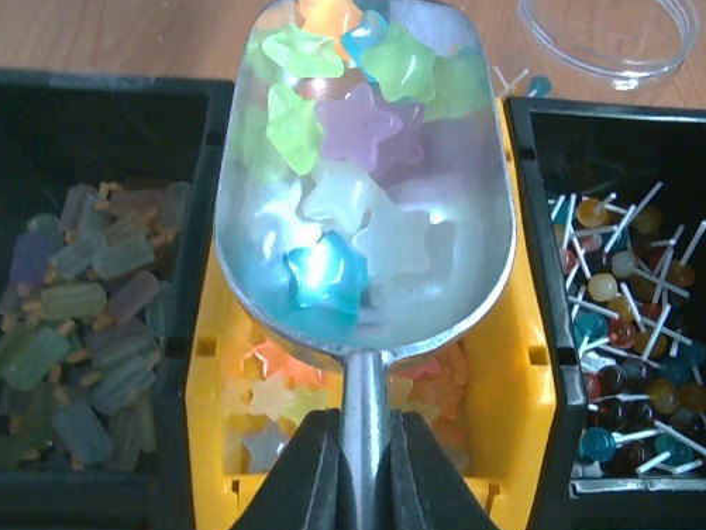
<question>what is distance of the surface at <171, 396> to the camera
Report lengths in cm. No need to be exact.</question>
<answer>18 cm</answer>
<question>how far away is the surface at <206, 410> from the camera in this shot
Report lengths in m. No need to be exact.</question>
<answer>0.18 m</answer>
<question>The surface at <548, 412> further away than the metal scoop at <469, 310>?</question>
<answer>yes</answer>
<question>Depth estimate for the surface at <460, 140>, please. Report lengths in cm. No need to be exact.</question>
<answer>12 cm</answer>
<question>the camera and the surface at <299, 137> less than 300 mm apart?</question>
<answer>yes</answer>
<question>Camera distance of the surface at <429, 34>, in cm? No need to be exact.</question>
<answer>13 cm</answer>
